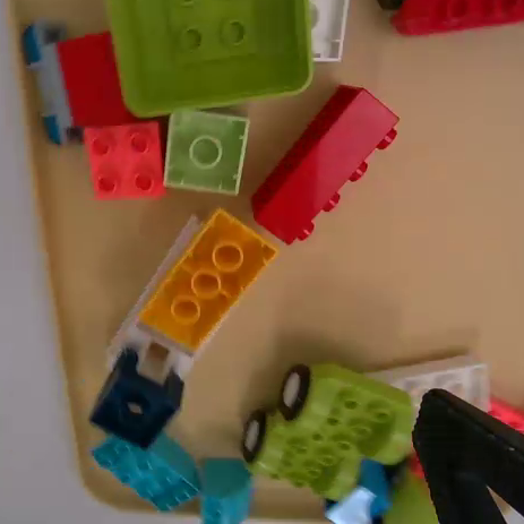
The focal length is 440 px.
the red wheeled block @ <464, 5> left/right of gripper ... right
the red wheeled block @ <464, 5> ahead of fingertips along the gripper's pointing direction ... 4.5 in
